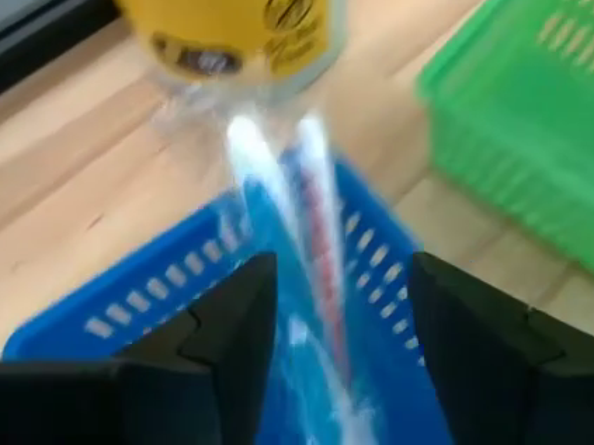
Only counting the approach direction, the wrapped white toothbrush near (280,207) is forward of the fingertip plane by 25 mm.
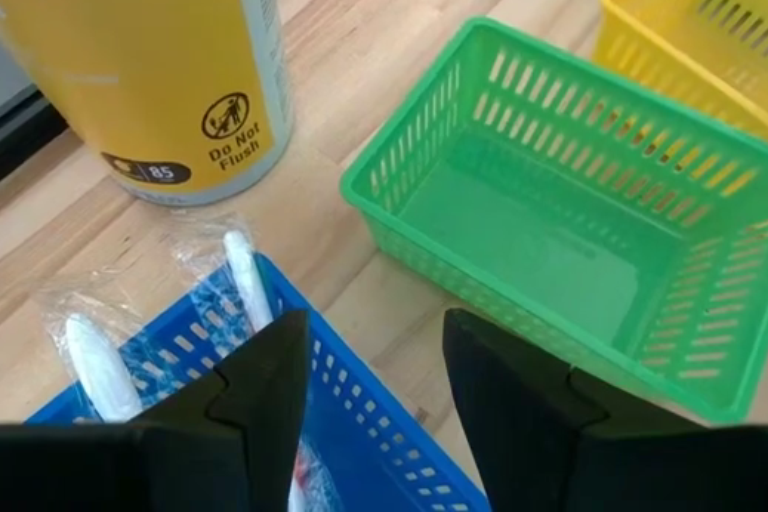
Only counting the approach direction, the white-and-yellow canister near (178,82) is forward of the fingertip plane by 81 mm.
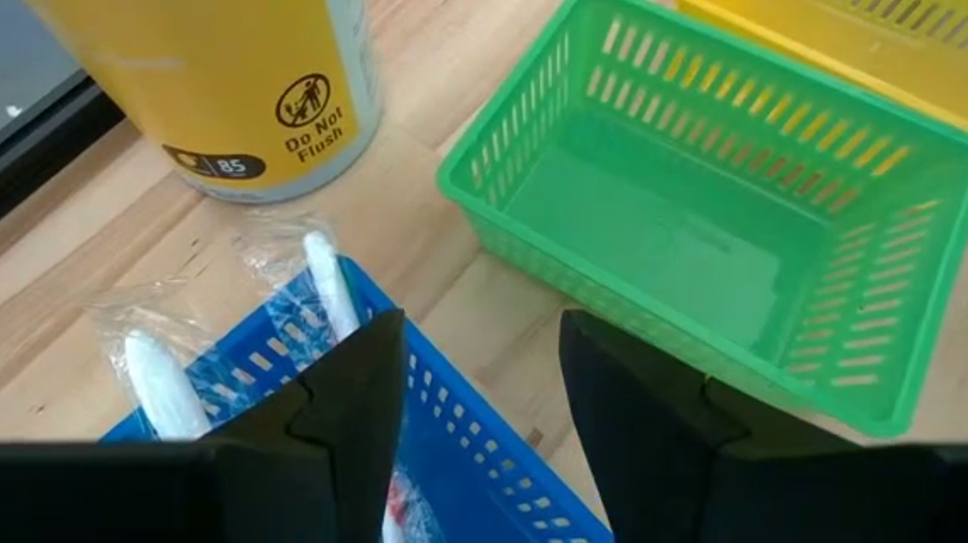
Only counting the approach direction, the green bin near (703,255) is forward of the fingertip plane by 115 mm.
